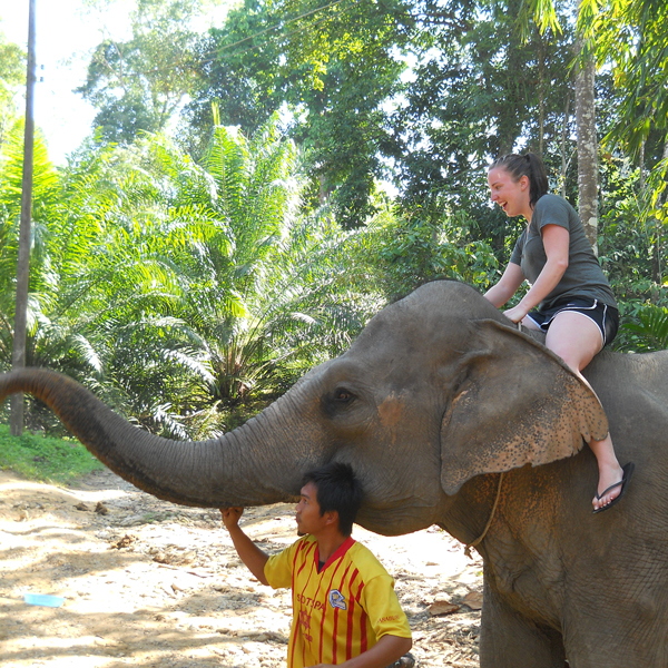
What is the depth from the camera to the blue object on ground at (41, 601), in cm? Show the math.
Edges: (23, 598), (64, 602)
Real size across the line of sight: about 25.1 cm
Size in pixels = sqrt((64 - 23)^2 + (602 - 598)^2) = 41 px
Focal length: about 740 px
Distance = focal length * real size / size in pixels = 740 * 25.1 / 41 = 453.0 cm
